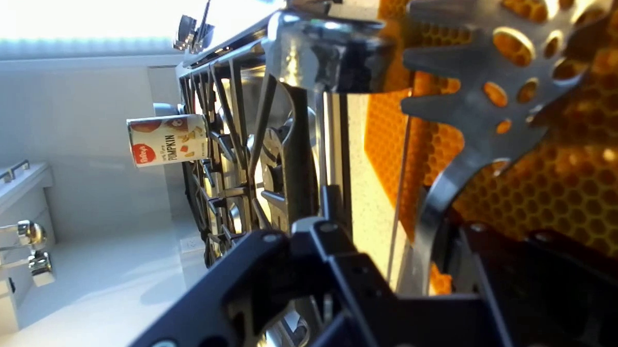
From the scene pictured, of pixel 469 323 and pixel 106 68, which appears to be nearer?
pixel 469 323

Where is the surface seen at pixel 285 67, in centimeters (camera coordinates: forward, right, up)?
(16.7, -1.0, 4.7)

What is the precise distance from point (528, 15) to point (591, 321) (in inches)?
3.54

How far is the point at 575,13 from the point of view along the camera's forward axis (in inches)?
4.14

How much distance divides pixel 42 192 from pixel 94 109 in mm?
365

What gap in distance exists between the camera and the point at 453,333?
8.5 cm

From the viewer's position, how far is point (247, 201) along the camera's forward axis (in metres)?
0.538

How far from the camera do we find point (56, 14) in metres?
1.397

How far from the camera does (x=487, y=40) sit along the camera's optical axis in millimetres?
115

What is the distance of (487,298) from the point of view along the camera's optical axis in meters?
0.090

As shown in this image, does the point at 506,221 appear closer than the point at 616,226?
No

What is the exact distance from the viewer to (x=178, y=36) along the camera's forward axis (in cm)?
75.2

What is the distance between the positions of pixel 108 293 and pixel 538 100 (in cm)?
119.2

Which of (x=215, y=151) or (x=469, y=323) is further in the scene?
(x=215, y=151)

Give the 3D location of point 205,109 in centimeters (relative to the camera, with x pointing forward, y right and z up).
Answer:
(61.4, -16.7, 10.3)

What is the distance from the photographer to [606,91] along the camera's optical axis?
0.106 meters

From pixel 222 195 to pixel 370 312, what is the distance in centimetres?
50.1

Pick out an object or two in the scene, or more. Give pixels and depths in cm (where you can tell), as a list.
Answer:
- ladle [327, 53]: 15.2 cm
- metal pasta spoon [479, 122]
- orange mat [585, 187]: 11.6 cm
